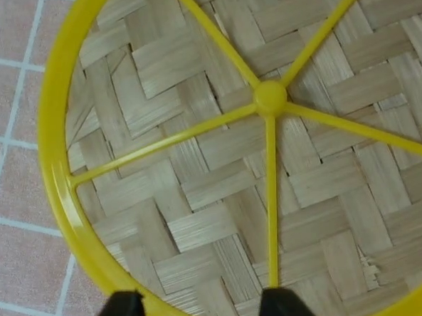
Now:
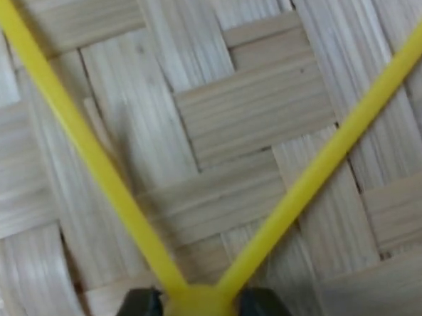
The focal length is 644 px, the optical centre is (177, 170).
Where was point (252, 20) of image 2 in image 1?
moved
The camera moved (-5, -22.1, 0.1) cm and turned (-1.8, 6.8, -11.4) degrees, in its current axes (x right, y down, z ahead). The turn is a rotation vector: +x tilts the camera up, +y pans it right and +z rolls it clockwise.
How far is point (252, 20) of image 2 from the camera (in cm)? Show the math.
Match in image 1: it moved, so can't triangulate
Estimated depth ~ 12.6 cm
